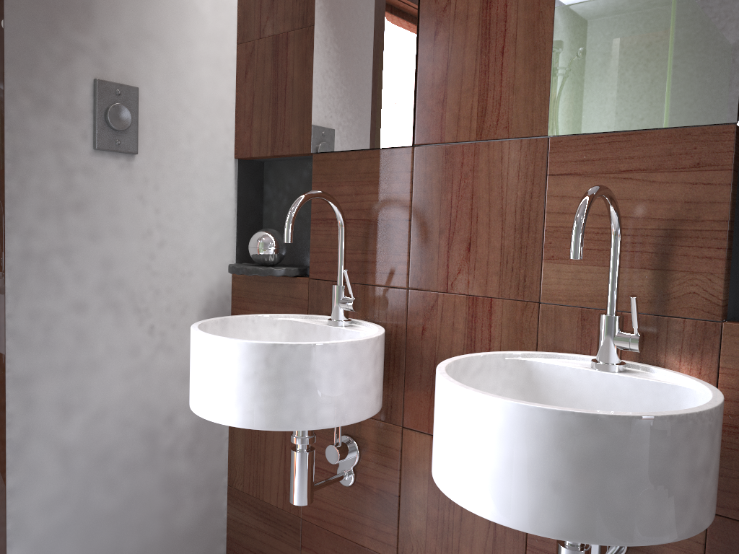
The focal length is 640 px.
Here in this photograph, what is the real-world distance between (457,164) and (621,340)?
0.50 metres

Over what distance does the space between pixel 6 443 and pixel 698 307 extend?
1419mm

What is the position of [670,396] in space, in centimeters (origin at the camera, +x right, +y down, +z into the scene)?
(48, 19, 101)

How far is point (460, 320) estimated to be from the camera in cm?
135

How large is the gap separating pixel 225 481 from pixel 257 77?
3.80 ft

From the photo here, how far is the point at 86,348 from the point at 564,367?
1.10 m

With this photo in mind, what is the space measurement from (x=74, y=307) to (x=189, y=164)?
475 mm

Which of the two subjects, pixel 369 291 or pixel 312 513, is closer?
pixel 369 291

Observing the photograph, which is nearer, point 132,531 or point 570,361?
point 570,361

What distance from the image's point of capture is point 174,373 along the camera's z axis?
1718 millimetres

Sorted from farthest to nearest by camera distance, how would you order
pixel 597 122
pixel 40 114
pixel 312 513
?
pixel 312 513 → pixel 40 114 → pixel 597 122

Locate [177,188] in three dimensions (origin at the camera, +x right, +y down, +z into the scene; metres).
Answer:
(-0.50, -0.23, 1.69)

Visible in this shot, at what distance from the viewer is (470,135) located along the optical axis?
1.32m

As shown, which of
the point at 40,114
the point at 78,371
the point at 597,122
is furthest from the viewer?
the point at 78,371

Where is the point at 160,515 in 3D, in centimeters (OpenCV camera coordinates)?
(-56, 64, 172)

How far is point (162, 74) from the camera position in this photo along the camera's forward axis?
163cm

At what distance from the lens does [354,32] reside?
1510 mm

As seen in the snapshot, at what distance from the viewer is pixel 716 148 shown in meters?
1.03

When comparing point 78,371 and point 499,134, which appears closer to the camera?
point 499,134

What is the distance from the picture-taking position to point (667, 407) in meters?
1.02

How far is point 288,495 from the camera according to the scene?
1717 mm

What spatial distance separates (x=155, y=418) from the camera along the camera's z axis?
1.68m

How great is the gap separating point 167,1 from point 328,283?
83 cm
